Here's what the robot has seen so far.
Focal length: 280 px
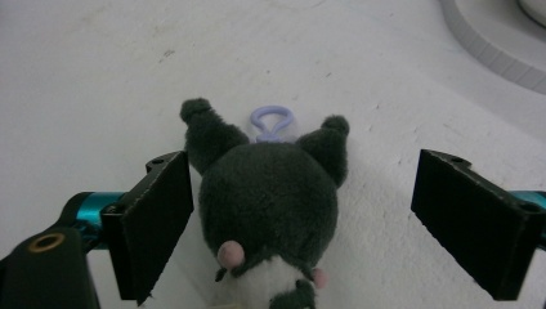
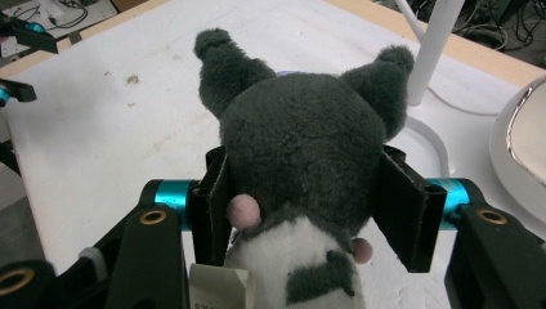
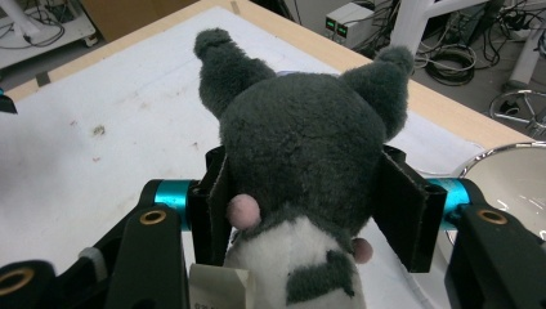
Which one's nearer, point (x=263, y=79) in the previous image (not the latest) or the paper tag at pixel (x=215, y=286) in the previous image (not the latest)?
The paper tag at pixel (x=215, y=286) in the previous image (not the latest).
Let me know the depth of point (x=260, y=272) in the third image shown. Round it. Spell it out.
Seven centimetres.
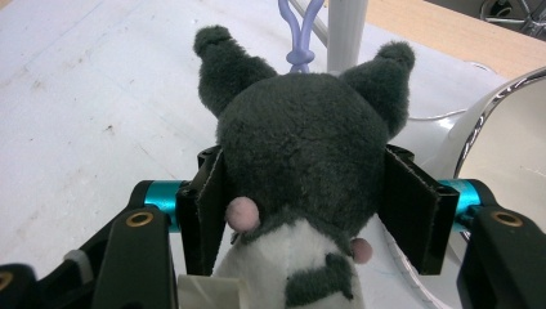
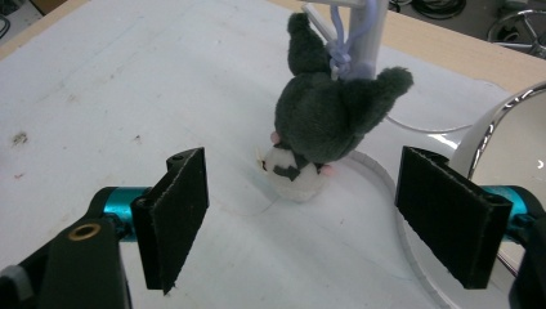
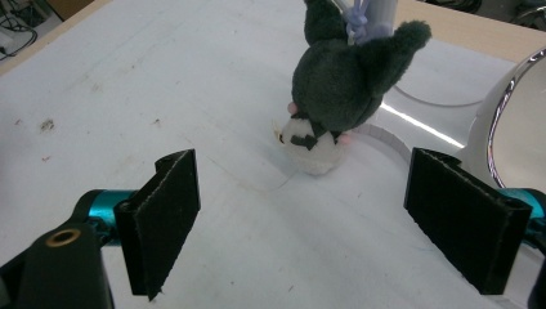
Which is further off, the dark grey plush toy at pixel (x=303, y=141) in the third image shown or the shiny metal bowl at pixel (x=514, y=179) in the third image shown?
The shiny metal bowl.
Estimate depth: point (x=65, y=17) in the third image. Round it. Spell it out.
One hundred sixty-nine centimetres.
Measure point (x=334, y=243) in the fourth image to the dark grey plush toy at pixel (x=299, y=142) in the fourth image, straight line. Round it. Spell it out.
Three centimetres.
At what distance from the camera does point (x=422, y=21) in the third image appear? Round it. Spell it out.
Eighteen centimetres.
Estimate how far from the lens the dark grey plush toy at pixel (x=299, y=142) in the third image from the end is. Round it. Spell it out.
Seven centimetres.
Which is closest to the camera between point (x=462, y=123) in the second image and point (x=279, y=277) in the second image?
Point (x=279, y=277) in the second image.
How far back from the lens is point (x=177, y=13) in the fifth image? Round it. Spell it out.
Forty centimetres.
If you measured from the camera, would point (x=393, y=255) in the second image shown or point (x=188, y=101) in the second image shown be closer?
Point (x=393, y=255) in the second image shown.
